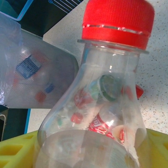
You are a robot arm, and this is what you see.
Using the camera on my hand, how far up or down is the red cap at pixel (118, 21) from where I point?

up 0.071 m

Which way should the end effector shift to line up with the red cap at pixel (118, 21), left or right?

right

